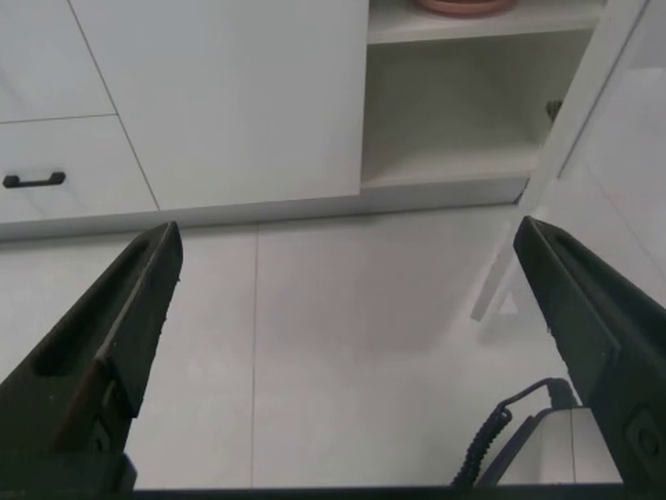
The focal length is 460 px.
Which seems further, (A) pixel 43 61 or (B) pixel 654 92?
(B) pixel 654 92

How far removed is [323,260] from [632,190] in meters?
0.793

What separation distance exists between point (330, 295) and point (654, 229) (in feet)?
2.510

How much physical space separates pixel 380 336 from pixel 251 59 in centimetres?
51.7

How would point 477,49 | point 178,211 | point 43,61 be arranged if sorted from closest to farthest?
point 43,61
point 178,211
point 477,49

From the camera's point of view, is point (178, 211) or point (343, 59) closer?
point (343, 59)

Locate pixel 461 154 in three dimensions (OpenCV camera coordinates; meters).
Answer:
(0.267, -0.199, 0.963)

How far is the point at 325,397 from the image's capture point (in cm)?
75.9

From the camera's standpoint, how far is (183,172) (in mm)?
820

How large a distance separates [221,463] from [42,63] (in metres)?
0.656

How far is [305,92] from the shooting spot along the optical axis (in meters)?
0.726

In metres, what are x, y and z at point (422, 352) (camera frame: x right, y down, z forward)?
(0.159, 0.184, 0.819)

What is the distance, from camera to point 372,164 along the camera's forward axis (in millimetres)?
945

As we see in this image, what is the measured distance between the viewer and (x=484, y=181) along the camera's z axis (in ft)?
3.131

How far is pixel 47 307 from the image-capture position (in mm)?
861

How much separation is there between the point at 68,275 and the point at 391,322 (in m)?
0.665

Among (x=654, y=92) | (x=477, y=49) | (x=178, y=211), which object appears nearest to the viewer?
(x=178, y=211)

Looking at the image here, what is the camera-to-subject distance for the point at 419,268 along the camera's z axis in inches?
36.95

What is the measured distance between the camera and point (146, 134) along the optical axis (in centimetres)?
74.8

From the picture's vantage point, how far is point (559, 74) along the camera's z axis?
845mm

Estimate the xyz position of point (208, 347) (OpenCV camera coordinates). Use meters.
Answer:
(-0.228, 0.179, 0.814)

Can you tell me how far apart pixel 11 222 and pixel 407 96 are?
2.951ft

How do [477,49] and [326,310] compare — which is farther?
[477,49]
